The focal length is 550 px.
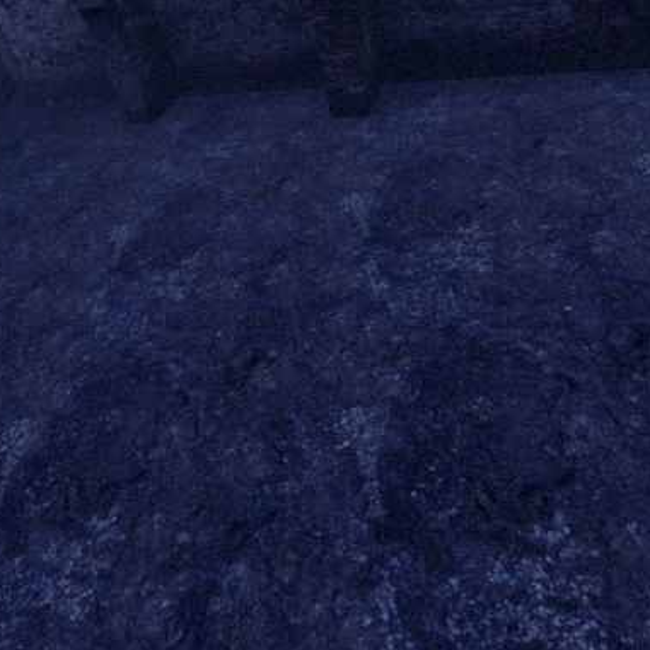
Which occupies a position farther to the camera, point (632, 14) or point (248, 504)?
point (632, 14)

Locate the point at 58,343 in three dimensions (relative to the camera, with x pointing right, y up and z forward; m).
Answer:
(-3.10, -0.21, 6.02)

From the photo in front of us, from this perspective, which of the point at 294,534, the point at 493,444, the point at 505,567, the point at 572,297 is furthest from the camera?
the point at 572,297

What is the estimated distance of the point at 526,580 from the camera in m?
3.84

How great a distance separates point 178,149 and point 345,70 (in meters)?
3.11

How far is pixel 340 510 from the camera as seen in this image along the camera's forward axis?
428 cm

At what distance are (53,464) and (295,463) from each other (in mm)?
2280

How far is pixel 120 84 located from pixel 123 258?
4.63 m

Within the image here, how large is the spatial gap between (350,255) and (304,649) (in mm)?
3884

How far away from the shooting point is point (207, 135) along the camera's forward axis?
9170mm

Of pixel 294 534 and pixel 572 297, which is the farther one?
pixel 572 297

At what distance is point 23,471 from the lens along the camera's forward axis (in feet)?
16.0

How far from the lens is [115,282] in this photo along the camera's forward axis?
262 inches

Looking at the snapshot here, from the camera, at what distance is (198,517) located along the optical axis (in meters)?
4.38

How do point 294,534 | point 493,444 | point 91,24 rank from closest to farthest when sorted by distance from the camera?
point 294,534
point 493,444
point 91,24

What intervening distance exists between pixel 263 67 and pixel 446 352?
281 inches

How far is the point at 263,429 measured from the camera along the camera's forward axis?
4.86m

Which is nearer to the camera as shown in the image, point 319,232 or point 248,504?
point 248,504

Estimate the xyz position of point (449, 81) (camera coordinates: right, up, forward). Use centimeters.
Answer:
(199, 402, 895)

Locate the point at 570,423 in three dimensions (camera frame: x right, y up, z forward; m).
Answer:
(1.81, -0.71, 4.53)

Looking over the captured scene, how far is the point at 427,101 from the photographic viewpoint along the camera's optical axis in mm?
8583

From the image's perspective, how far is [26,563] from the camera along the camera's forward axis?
429cm

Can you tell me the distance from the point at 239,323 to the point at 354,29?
475 centimetres
